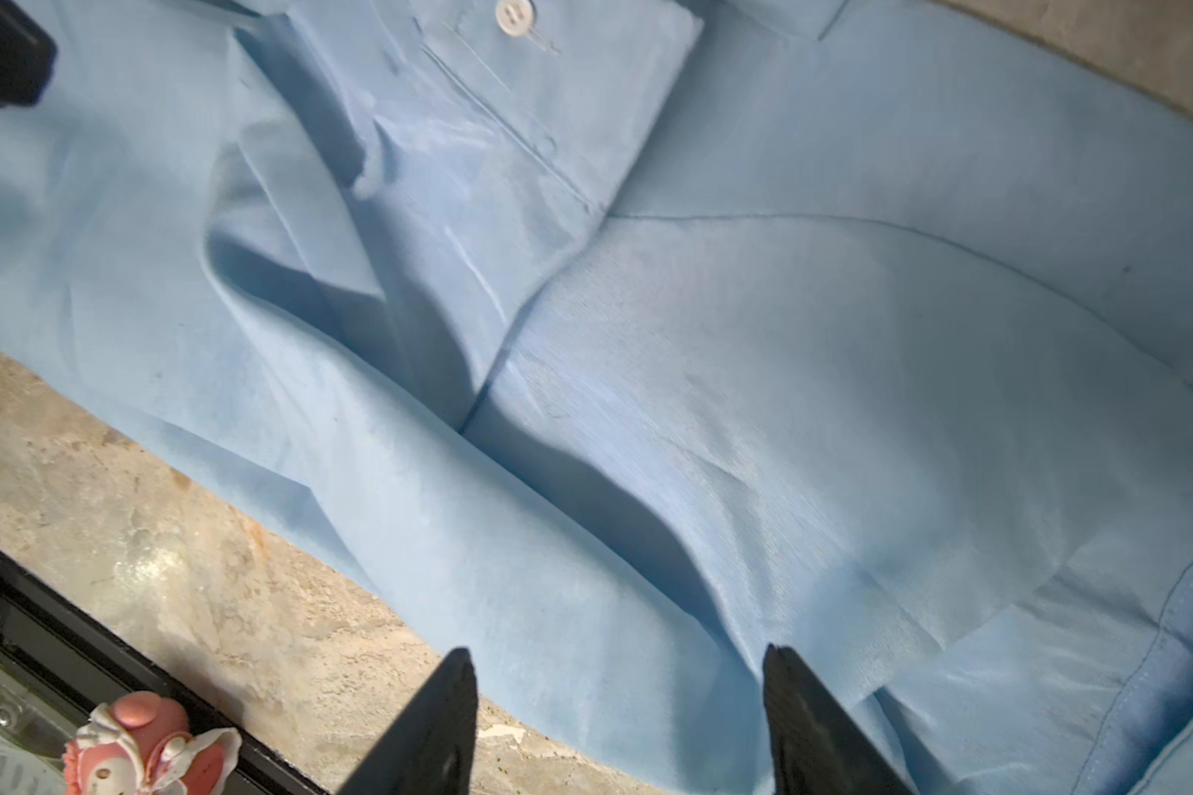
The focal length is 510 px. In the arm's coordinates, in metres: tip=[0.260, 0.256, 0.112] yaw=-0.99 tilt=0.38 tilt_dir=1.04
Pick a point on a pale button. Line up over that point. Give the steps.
Pale button: at (515, 5)
Where the gripper would land: (653, 507)
Offset right in the picture ≈ -0.045 m
Offset up in the picture ≈ 0.154 m
Picture right, in the arm's axes = (cos(yaw), sin(yaw)) = (cos(-0.99), sin(-0.99)) = (0.549, -0.836)
Picture up, in the arm's axes = (-sin(yaw), cos(yaw)) = (0.836, 0.549)
Move = offset right × picture right + offset up × picture up = -0.045 × (0.549, -0.836) + 0.154 × (0.836, 0.549) = (0.104, 0.122) m
New position = tip + move = (0.260, 0.256) + (0.104, 0.122) = (0.364, 0.378) m
Length of the move = √(0.104² + 0.122²) = 0.160 m
Lined up already (within 0.02 m)? 0.160 ≥ 0.02, so no
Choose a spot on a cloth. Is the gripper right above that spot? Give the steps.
Cloth: at (725, 317)
Where the gripper would land: (653, 507)
Offset right in the picture ≈ 0.023 m
Offset up in the picture ≈ 0.062 m
Picture right, in the arm's axes = (cos(yaw), sin(yaw)) = (cos(-0.99), sin(-0.99)) = (0.549, -0.836)
Picture up, in the arm's axes = (-sin(yaw), cos(yaw)) = (0.836, 0.549)
Move = offset right × picture right + offset up × picture up = 0.023 × (0.549, -0.836) + 0.062 × (0.836, 0.549) = (0.064, 0.015) m
New position = tip + move = (0.260, 0.256) + (0.064, 0.015) = (0.324, 0.271) m
Length of the move = √(0.064² + 0.015²) = 0.066 m
Lined up (within 0.02 m)? 0.066 ≥ 0.02, so no
